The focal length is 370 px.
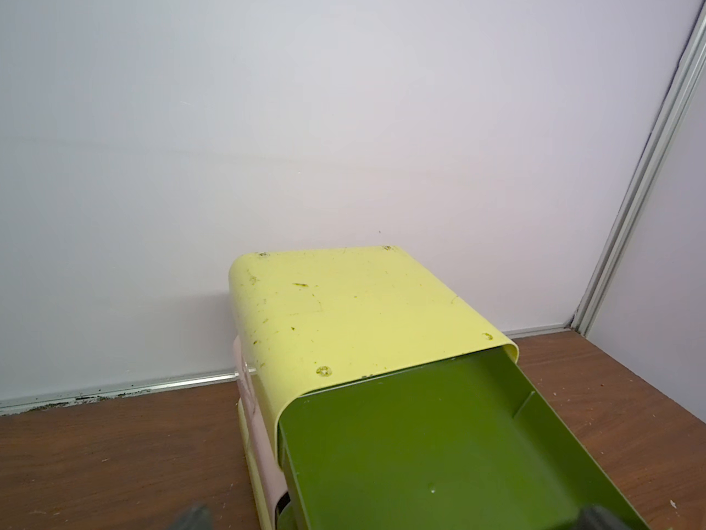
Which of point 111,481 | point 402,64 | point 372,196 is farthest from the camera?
point 372,196

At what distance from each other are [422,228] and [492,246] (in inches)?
5.99

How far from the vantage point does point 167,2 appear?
394 mm

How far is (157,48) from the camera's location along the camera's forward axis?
0.41 meters

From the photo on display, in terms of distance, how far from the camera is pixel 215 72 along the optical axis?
1.399ft

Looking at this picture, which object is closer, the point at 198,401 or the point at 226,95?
the point at 226,95

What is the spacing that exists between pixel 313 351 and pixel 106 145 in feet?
1.10

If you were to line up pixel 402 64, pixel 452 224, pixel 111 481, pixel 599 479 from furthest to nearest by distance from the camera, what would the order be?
pixel 452 224, pixel 402 64, pixel 111 481, pixel 599 479

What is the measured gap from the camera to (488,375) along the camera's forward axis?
30.7 cm

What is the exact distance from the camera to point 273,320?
0.885 feet

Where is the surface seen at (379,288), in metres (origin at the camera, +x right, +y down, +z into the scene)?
(0.025, 0.021, 0.325)

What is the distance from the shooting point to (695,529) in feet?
1.24

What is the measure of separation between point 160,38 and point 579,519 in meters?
0.48

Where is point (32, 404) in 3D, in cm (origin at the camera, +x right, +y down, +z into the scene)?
(-39.0, 16.2, 48.2)

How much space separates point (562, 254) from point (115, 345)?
0.76 m

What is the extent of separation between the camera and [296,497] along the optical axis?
21.0 cm

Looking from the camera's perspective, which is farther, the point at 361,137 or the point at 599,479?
the point at 361,137

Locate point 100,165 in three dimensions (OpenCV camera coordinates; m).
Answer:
(-0.262, -0.095, 0.429)

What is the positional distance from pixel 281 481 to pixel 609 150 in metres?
0.73

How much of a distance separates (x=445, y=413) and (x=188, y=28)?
1.397ft

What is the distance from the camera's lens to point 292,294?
0.985ft

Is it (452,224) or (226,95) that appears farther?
(452,224)

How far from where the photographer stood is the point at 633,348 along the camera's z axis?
2.250ft
